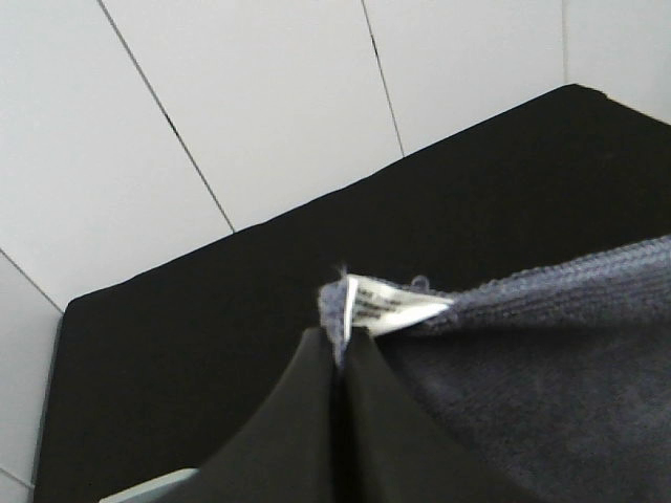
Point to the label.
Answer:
(388,307)

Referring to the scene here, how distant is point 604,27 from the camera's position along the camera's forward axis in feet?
3.630

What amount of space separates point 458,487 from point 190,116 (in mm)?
887

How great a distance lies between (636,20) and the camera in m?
1.126

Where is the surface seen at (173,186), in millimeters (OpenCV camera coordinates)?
(-291, -77, 942)

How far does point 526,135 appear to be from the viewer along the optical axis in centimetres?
105.4

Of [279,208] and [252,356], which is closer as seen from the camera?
[252,356]

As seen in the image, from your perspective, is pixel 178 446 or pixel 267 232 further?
pixel 267 232

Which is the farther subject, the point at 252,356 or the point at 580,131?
the point at 580,131

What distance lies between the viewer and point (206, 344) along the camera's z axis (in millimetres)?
848

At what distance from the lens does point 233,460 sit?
6.8cm

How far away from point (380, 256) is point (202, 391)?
14.07 inches

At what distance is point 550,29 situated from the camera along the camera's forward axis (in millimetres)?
1070

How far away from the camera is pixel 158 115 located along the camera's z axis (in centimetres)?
85.9

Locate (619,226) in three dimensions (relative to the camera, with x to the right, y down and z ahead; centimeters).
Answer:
(43.7, -0.3, 80.0)

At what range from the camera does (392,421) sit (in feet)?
0.258

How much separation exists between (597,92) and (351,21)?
1.851 feet

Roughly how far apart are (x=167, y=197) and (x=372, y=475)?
0.941 meters
